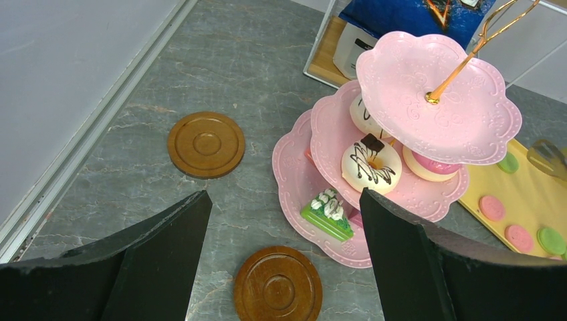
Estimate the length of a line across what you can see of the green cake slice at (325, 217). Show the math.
Physical size ≈ 6.4 cm
Edge pixels: (315, 197), (336, 238)
Size in pixels = √((336 − 315)² + (238 − 197)²) = 46 px
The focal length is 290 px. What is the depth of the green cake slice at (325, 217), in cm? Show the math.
Distance = focal length × physical size ÷ size in pixels = 290 × 6.4 ÷ 46 = 40.3 cm
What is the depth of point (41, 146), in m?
0.387
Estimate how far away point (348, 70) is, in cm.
53.0
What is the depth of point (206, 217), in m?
0.143
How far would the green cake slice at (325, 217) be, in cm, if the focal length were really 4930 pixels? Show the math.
Distance = focal length × physical size ÷ size in pixels = 4930 × 6.4 ÷ 46 = 685.9 cm
